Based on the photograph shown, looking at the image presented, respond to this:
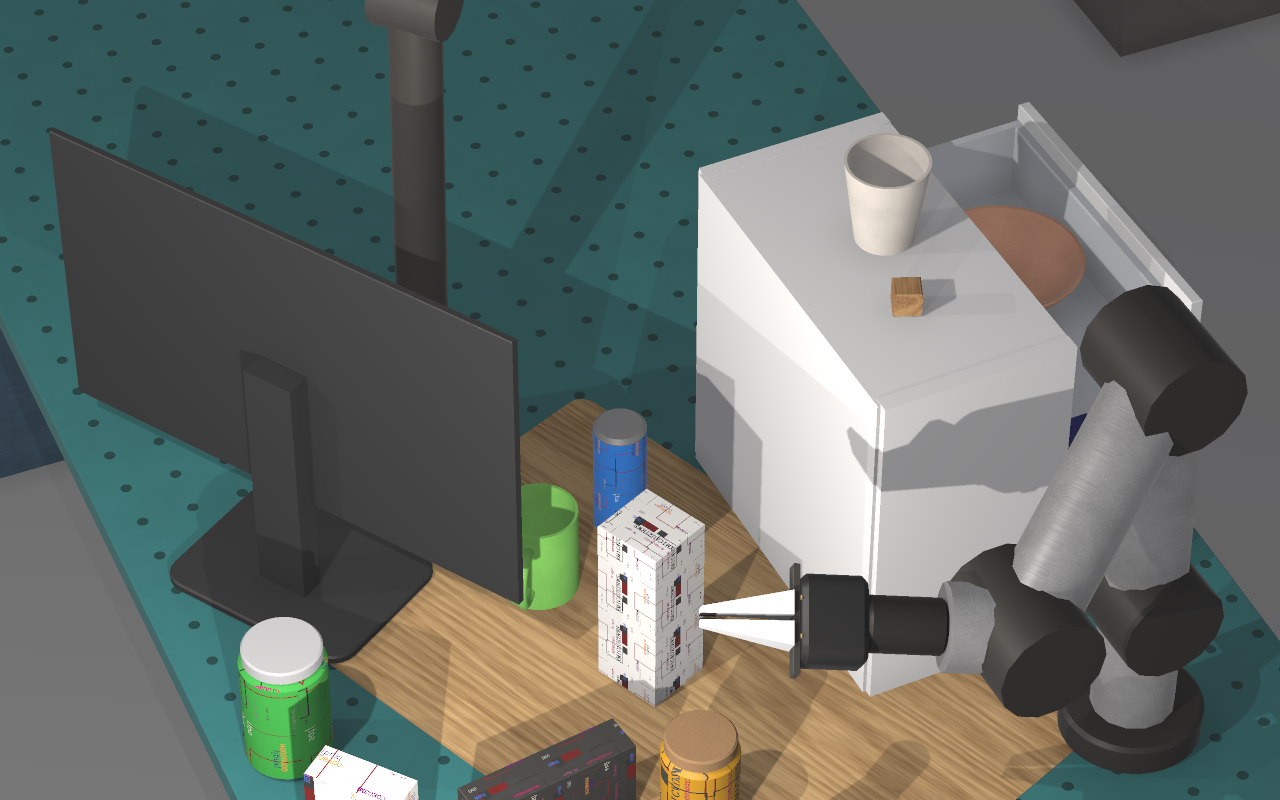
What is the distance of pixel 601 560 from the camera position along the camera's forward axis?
4072 mm

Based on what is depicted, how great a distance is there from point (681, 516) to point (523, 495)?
23.3cm

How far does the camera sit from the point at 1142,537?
3.907 m

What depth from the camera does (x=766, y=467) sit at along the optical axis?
166.03 inches

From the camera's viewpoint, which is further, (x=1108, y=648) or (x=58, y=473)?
(x=58, y=473)

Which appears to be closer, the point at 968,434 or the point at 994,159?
the point at 968,434

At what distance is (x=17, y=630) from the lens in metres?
5.338

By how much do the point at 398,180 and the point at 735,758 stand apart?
2.151 ft

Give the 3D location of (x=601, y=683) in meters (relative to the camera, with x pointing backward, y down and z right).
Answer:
(-4.165, 0.271, -0.037)

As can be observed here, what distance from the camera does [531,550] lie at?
4.180 m

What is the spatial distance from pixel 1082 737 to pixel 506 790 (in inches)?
21.68

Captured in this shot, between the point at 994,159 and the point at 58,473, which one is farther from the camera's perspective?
the point at 58,473

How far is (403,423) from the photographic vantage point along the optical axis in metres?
4.025

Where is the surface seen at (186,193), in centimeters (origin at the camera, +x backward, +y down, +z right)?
(-401.5, -19.1, -41.9)

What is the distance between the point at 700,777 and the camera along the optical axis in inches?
156.06

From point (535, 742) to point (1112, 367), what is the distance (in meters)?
0.694

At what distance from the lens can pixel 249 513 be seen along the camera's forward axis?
4324 mm

